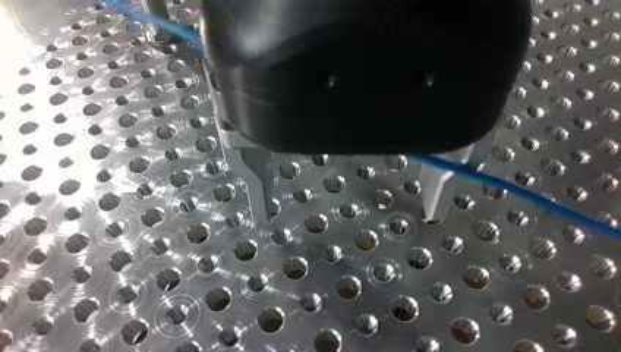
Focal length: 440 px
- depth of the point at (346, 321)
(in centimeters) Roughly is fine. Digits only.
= 15
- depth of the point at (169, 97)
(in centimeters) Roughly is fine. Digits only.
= 21
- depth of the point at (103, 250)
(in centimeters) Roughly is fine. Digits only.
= 17
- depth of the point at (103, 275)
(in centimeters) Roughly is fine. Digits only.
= 16
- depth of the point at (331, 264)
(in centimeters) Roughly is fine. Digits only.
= 16
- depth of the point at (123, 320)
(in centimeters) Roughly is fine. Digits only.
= 15
